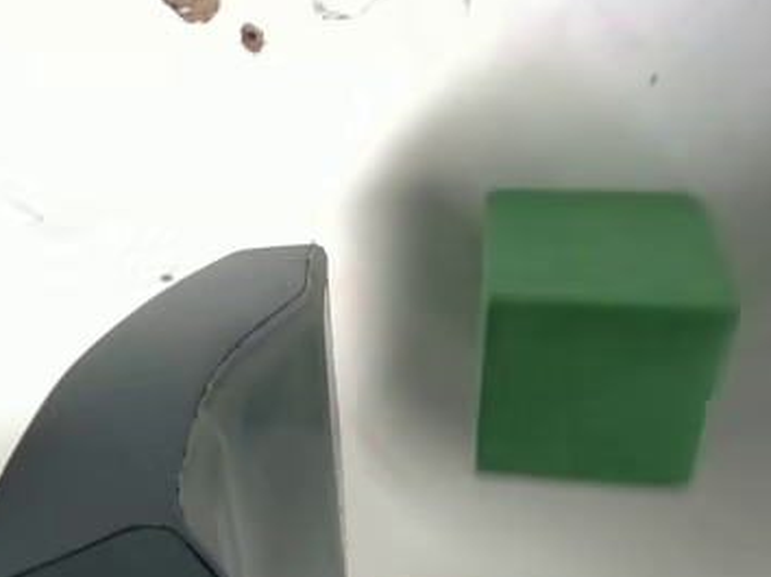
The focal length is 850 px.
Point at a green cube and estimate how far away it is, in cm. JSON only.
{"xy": [610, 299], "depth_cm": 13.5}
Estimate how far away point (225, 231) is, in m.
0.187
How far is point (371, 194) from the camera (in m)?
0.176
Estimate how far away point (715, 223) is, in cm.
16.7
